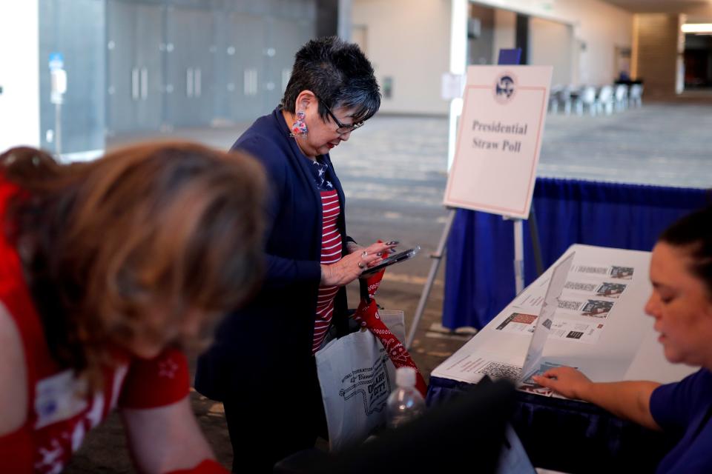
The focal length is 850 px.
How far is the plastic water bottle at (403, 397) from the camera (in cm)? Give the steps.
Edges: (403, 366), (403, 423)
Actual size: about 10.1 cm
Apparent size = 423 - 366 = 57 px
Distance from the camera = focal length * actual size / apparent size = 850 * 10.1 / 57 = 150.6 cm
